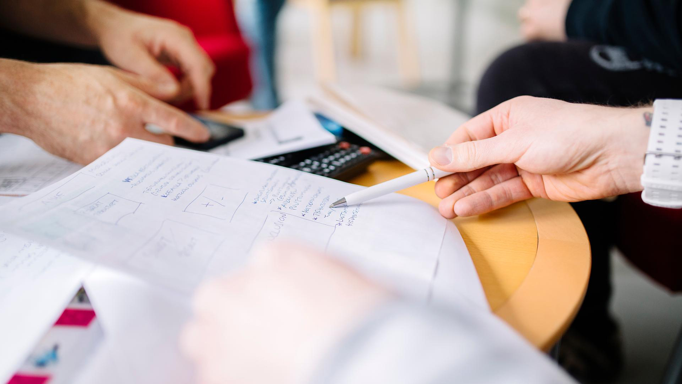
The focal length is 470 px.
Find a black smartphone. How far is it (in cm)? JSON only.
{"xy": [216, 135], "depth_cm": 50.4}
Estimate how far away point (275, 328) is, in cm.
22.3
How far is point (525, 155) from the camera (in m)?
0.358
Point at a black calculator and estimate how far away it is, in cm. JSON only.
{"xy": [331, 158], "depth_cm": 43.4}
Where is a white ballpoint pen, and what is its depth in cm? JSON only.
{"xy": [390, 185], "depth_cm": 35.3}
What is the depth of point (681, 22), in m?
0.510
